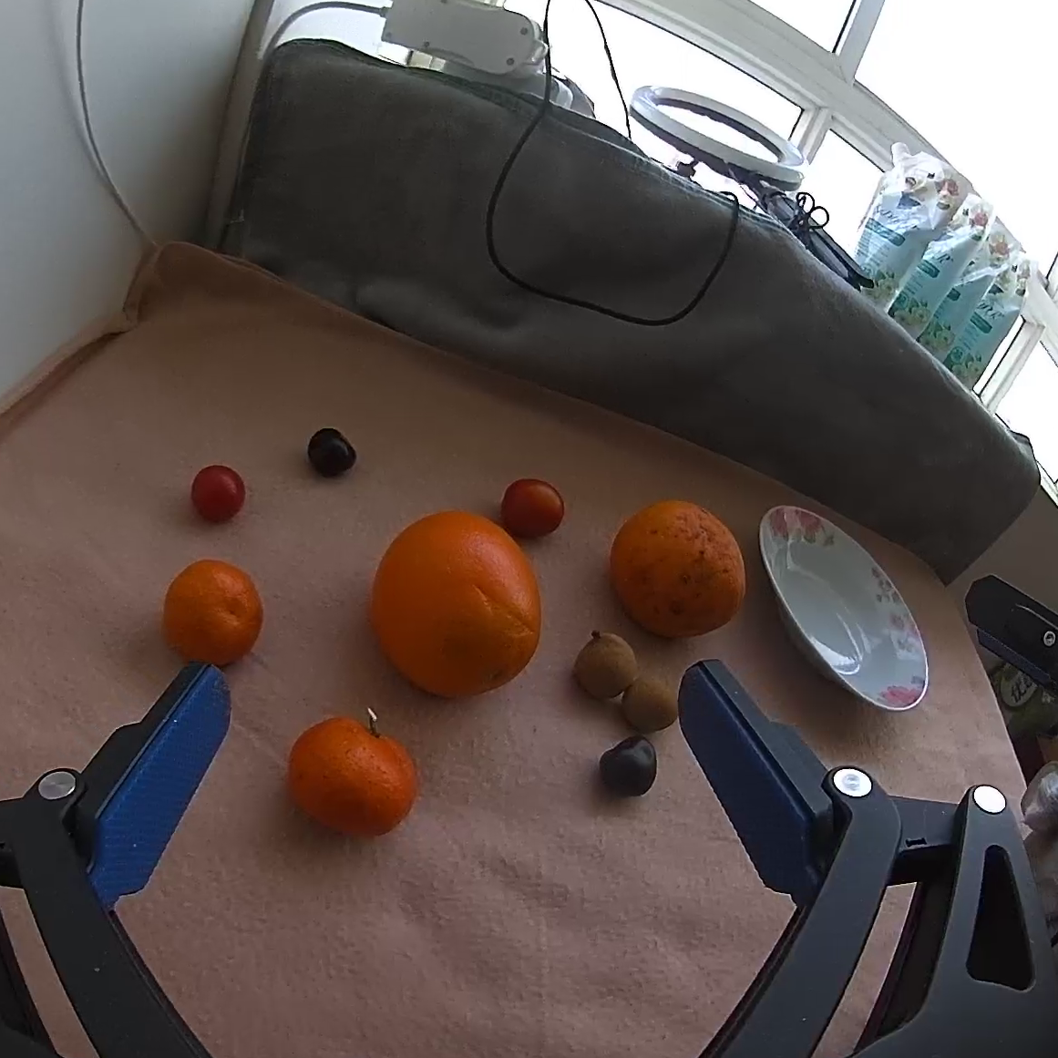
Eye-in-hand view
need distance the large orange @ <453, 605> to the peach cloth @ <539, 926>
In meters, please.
around 0.120 m
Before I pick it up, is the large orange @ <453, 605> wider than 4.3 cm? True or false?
true
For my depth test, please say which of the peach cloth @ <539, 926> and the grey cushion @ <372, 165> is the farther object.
the grey cushion
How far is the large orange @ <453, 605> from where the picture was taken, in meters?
around 0.187 m
